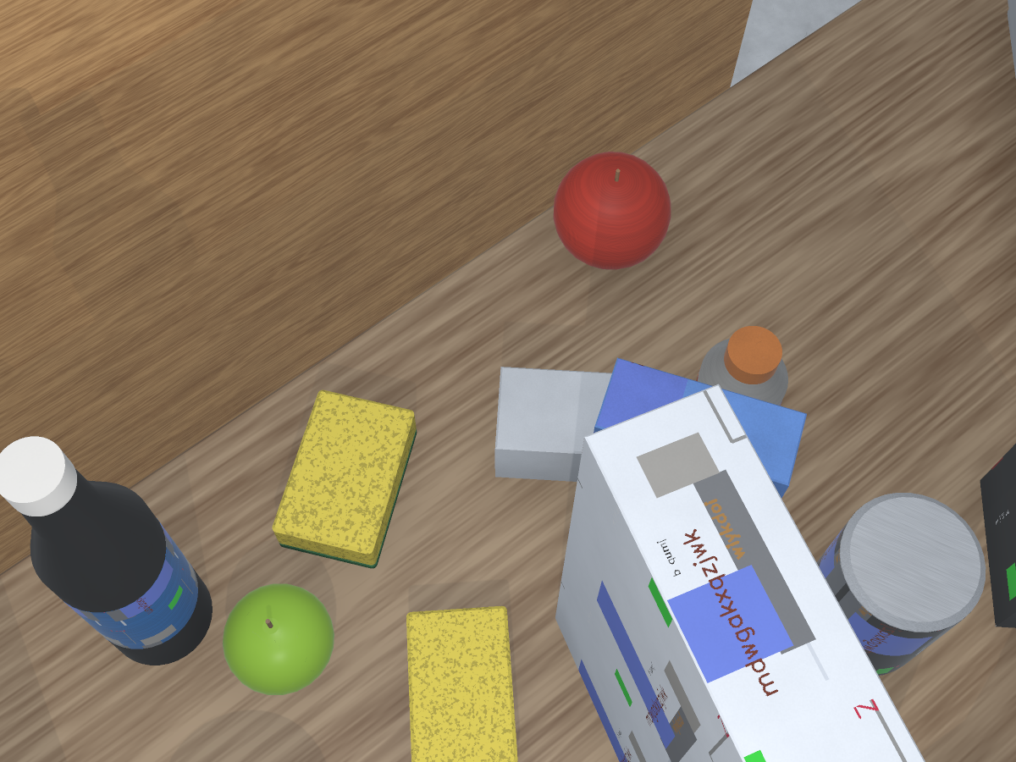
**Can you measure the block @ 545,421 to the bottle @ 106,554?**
Approximately 26.6cm

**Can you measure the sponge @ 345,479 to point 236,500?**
Approximately 7.6cm

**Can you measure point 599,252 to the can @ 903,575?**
Approximately 27.8cm

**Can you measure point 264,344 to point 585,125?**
Approximately 47.2cm

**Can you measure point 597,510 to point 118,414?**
Approximately 93.8cm

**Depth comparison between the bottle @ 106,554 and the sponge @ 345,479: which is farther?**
The sponge

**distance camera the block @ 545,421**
Approximately 74.2cm

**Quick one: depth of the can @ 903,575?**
Approximately 63.9cm

